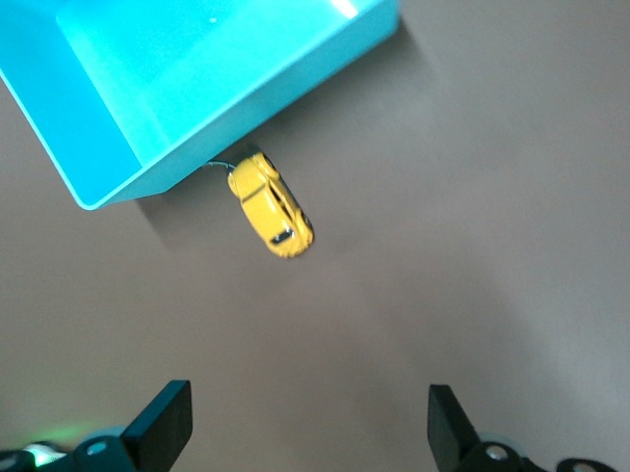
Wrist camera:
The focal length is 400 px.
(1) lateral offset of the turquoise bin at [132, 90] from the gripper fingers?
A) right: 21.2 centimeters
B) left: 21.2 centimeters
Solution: B
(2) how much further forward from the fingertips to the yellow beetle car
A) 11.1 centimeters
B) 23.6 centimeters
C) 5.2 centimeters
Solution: B
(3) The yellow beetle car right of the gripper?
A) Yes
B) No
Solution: B
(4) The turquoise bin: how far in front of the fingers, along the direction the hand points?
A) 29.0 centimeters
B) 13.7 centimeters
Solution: A
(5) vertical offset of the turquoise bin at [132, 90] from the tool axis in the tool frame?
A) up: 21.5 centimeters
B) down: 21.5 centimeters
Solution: A
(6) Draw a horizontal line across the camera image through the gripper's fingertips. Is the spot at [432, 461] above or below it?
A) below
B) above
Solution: A
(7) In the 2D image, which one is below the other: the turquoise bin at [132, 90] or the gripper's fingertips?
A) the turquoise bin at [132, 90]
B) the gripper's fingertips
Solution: B
